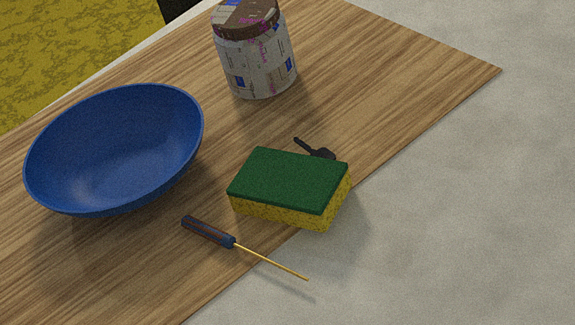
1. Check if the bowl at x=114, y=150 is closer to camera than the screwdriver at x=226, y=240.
No
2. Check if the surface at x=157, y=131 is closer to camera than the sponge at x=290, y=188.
No
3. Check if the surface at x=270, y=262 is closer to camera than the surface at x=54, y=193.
Yes
